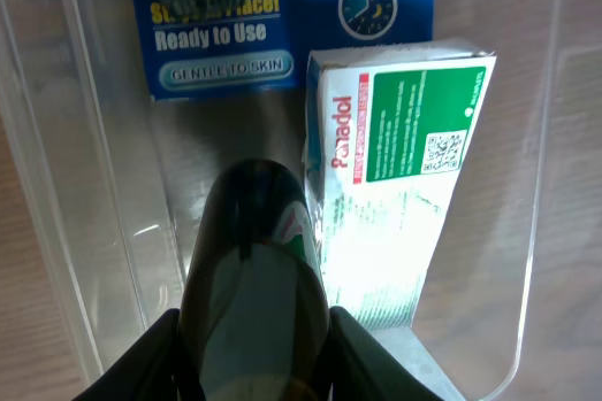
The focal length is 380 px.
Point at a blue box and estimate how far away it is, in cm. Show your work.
Position in the image: (235, 51)
Edges: (141, 43), (395, 43)
Size in pixels = 395 - 141 = 254 px
Actual size: about 8.7 cm
Distance = focal length * actual size / size in pixels = 380 * 8.7 / 254 = 13.0 cm
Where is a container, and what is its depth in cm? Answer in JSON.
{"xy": [122, 157], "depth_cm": 16.0}
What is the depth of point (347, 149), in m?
0.116
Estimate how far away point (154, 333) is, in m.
0.077
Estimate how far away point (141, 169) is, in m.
0.162
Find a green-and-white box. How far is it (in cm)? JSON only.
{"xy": [396, 95], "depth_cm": 10.9}
